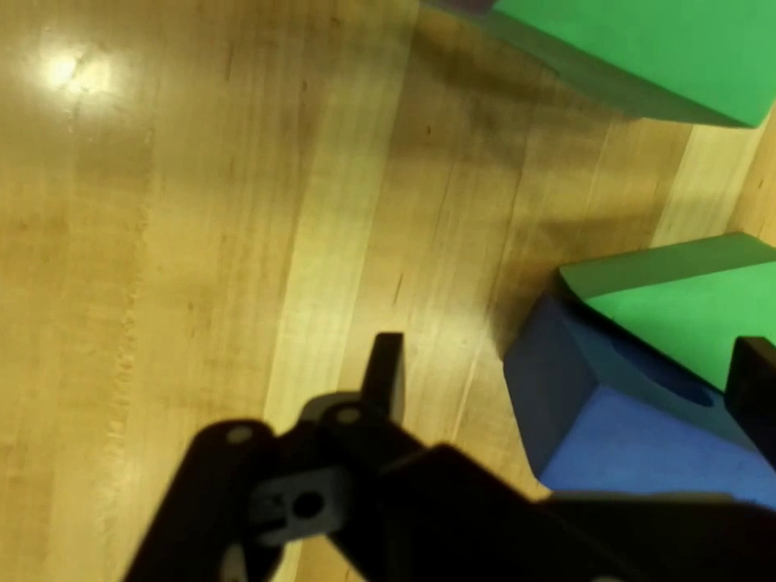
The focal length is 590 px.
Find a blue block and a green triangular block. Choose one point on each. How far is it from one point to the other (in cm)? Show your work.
Blue block: pixel (630, 429), depth ≈ 16.5 cm
Green triangular block: pixel (694, 293), depth ≈ 19.3 cm
Offset across the image ≈ 4.8 cm
Depth offset = 19.3 − 16.5 = 2.8 cm
Straight-line distance = √(offset across the image² + depth offset²) = √(4.8² + 2.8²) = 5.6 cm
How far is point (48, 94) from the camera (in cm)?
19.9
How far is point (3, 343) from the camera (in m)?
0.225
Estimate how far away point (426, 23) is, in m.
0.199
